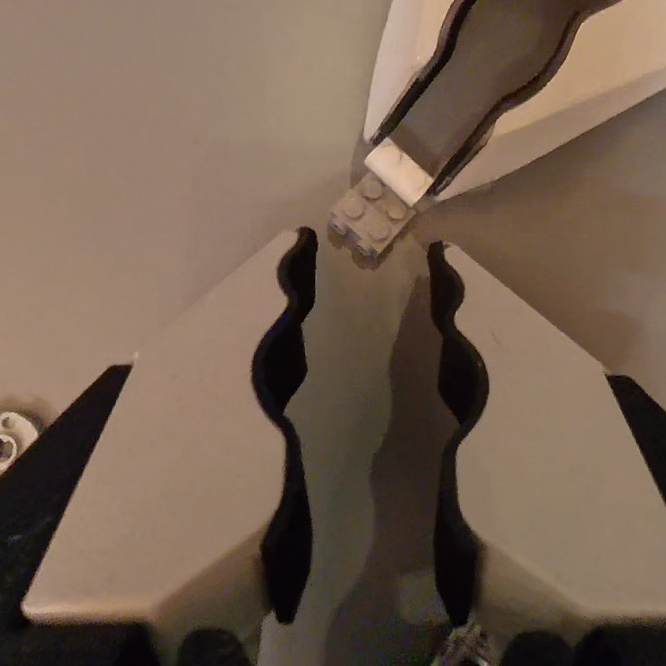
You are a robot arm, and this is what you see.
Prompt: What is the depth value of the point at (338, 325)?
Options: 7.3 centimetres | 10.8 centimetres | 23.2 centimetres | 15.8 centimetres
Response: 15.8 centimetres

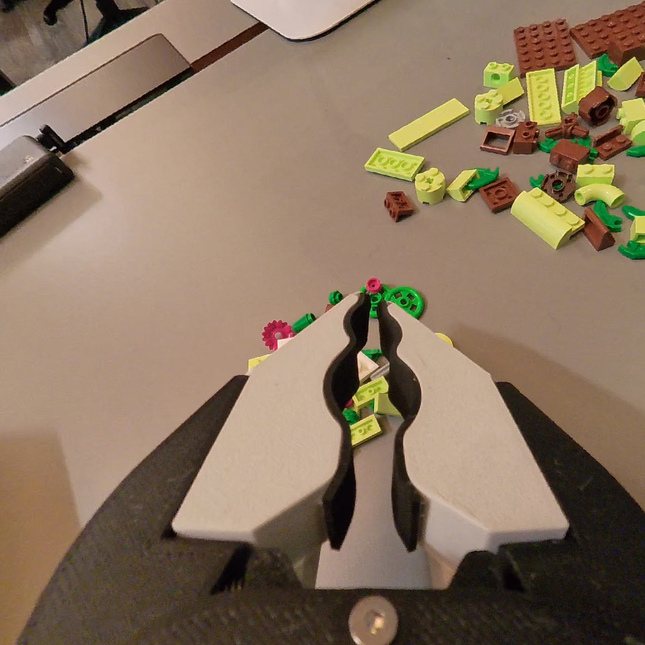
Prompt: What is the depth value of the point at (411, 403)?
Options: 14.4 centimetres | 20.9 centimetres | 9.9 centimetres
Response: 9.9 centimetres

